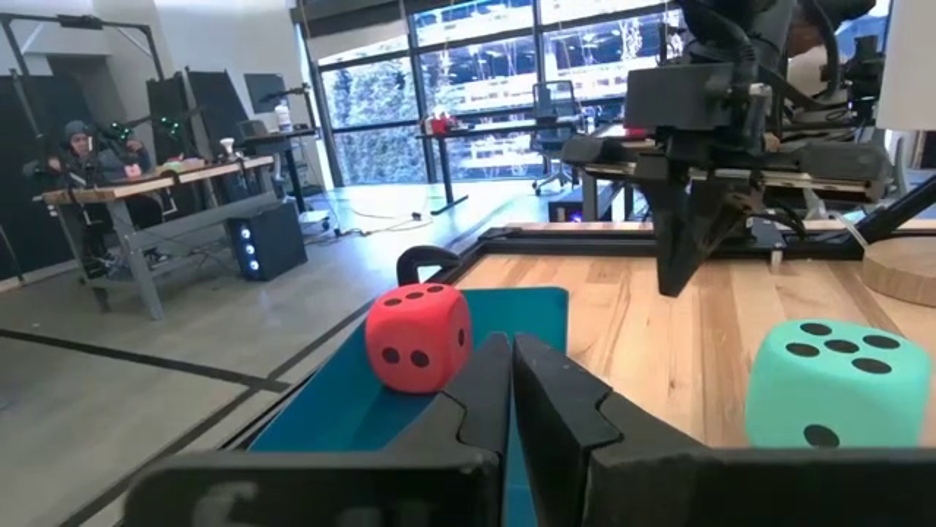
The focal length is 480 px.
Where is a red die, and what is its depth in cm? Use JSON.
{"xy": [420, 337], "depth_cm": 40.5}
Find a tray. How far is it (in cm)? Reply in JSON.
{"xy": [534, 311], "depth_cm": 46.1}
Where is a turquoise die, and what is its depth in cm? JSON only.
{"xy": [838, 384], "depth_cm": 26.1}
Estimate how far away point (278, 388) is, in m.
2.079
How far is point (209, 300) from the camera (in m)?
3.246
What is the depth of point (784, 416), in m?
0.284
